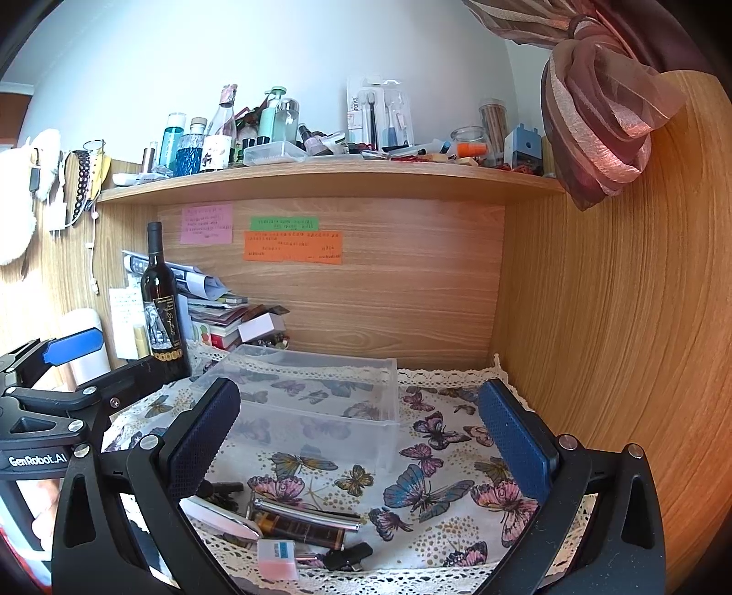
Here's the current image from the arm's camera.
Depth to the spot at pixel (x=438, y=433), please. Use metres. Approximately 0.354 m.
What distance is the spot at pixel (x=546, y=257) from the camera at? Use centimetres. I'd estimate 33.2 cm.
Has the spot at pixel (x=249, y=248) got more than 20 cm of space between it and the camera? yes
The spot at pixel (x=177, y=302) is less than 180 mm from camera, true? no
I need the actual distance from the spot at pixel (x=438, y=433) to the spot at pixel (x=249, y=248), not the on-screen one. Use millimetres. I get 486 mm.
